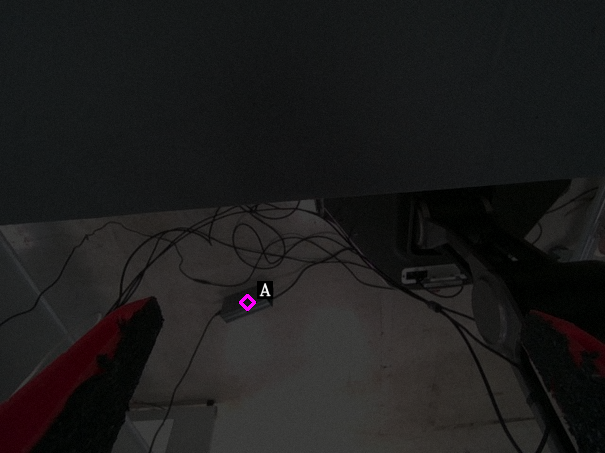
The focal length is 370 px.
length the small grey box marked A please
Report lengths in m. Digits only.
0.24
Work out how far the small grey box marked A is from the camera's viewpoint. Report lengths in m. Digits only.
1.49
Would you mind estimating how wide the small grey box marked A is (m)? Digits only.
0.10
